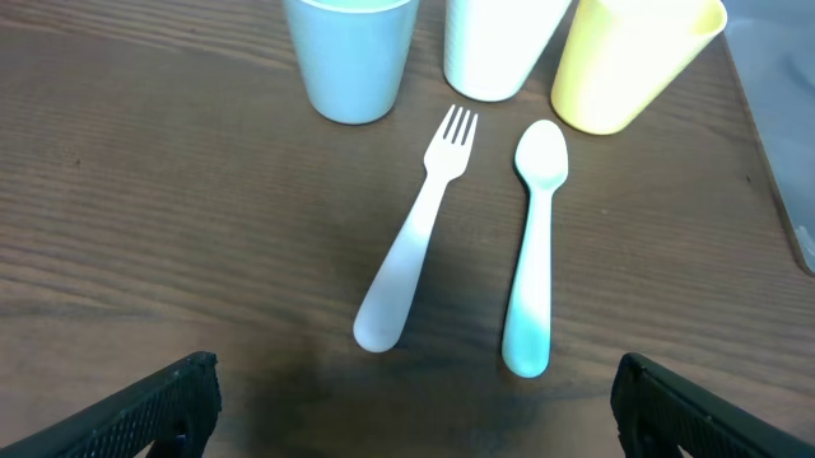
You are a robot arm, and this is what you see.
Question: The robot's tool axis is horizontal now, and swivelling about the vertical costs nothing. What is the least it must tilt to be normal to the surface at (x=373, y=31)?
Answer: roughly 8 degrees

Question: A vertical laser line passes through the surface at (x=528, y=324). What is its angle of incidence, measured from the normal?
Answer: roughly 3 degrees

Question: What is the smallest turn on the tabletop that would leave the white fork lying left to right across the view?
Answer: roughly 70 degrees

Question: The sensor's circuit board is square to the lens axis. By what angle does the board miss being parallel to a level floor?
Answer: roughly 32 degrees

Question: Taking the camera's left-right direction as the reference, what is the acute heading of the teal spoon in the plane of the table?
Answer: roughly 79 degrees

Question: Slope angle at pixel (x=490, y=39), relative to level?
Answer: roughly 81 degrees

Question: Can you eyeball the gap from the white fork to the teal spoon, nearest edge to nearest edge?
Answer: roughly 2.7 centimeters

